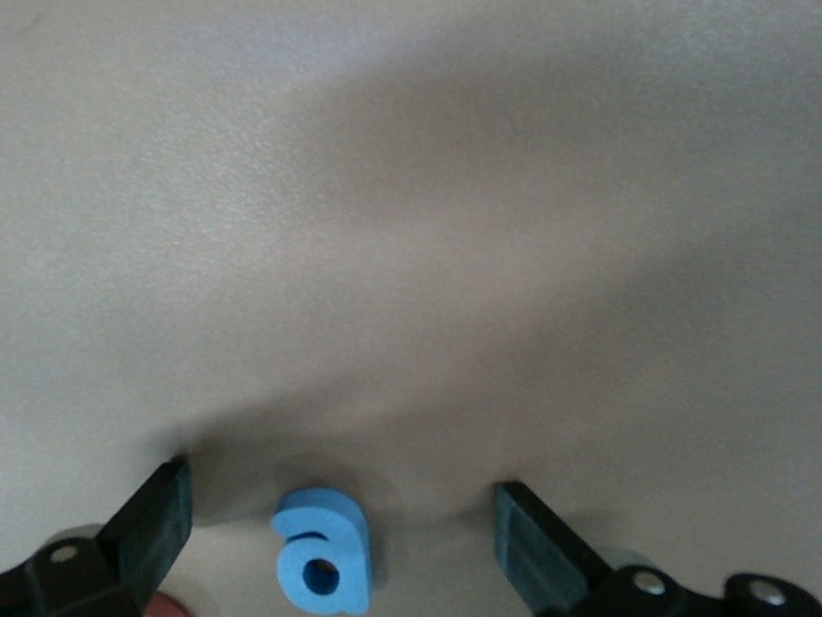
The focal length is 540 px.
Input: Tell me the sideways distance I'd have to cover to line up with the blue letter.
Output: left by 0.4 centimetres
Input: The blue letter — depth?
Output: 13.7 centimetres
Input: How far up or down in the gripper frame must the TCP shift to be aligned with the blue letter?
Output: down by 0.3 centimetres
